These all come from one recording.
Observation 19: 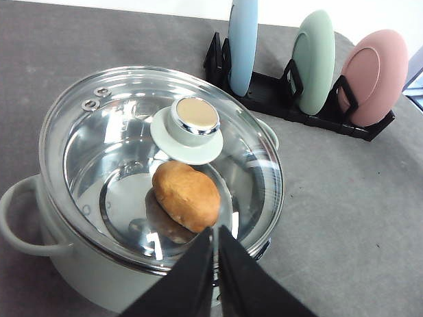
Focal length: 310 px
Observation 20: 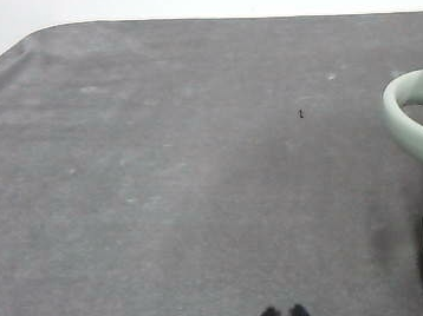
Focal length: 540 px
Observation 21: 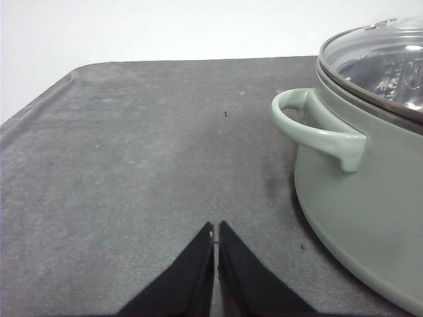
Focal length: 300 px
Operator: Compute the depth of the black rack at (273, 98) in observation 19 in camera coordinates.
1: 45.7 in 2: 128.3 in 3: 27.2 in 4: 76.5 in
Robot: 3
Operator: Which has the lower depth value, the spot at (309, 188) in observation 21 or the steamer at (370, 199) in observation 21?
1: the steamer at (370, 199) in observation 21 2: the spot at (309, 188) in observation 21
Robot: 1
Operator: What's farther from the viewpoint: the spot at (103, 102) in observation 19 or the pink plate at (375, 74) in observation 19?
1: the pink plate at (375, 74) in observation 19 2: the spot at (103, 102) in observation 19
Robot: 1
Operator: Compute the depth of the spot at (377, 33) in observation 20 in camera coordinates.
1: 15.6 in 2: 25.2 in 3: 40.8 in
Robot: 2
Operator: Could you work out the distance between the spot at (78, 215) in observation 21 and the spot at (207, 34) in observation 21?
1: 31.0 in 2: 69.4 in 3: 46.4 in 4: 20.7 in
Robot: 4
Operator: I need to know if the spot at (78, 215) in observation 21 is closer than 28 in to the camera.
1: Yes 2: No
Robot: 1
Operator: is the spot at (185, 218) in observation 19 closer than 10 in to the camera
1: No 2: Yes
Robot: 1
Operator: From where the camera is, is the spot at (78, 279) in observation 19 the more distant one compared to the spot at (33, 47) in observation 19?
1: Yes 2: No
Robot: 2
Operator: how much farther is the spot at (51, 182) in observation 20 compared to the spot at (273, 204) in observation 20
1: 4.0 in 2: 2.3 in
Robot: 2
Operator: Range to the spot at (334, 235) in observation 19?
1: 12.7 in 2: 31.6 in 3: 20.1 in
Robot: 3
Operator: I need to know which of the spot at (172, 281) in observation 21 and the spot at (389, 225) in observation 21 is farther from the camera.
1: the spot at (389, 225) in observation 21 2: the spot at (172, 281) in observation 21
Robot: 1
